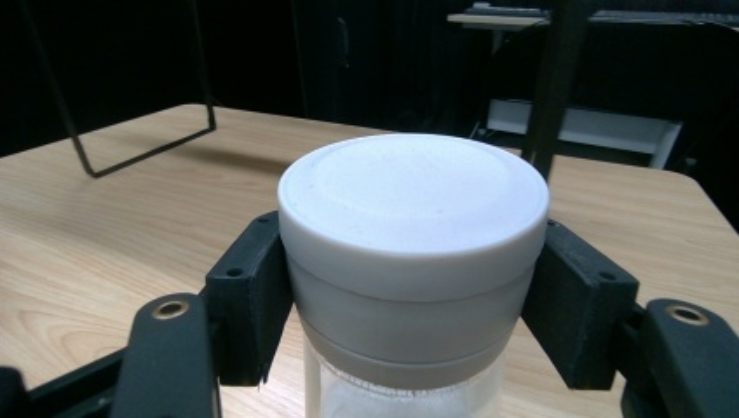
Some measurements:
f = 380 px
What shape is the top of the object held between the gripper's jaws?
It is round.
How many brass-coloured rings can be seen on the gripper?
There are two brass-coloured rings.
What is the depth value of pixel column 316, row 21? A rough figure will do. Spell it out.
One thousand five hundred fifty-one millimetres
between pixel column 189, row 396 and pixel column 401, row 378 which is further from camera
Pixel column 401, row 378
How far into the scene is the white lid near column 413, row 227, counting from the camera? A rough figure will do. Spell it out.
Sixty-three millimetres
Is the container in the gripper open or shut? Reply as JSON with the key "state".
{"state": "shut"}
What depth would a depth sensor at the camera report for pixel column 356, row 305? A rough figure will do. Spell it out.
Sixty-five millimetres
